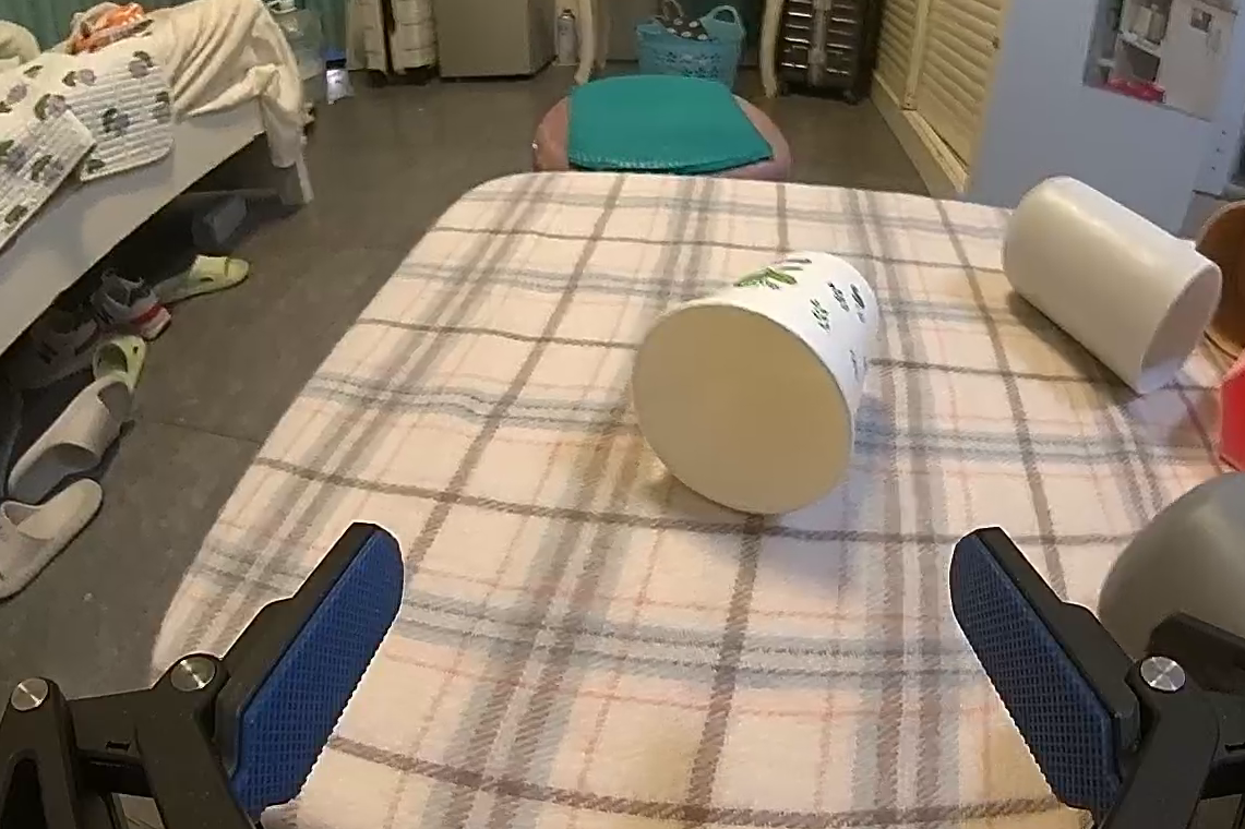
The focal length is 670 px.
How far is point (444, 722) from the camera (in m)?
0.149
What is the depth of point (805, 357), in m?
0.178
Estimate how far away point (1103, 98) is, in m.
1.156
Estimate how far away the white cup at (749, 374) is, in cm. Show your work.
Actual size ≈ 6.7 cm
Edge pixels: (638, 351), (860, 398)
Size in the image = sqrt((860 - 638)^2 + (398 - 351)^2) = 227 px
Distance from the camera = focal length * actual size / size in the image = 670 * 6.7 / 227 = 19.8 cm
